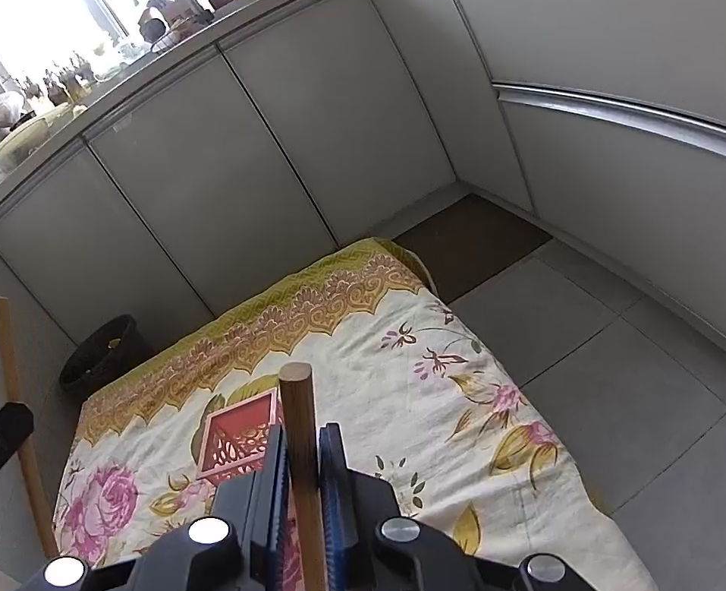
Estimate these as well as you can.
Query: Along the viewing direction, how far away is the pink basket @ 239,434, in cm? Digits only.
Result: 40.8
Query: Along the viewing direction, how far away is the floral cloth @ 462,431, in cm? Digits only.
Result: 39.7
Query: does the point at 321,104 exceed 50 cm in distance from the camera
(yes/no)
Result: Yes.
Query: Given 87 cm, is the point at 11,55 nearer the camera than that? (yes/no)
Result: No.
Query: What distance is the darker chopstick @ 299,431 from the camera at, in cm? Digits only.
Result: 10.8
Query: how far the pink basket @ 239,434 from the floral cloth @ 462,431
(Unit: cm) Digits only.
Result: 20.3
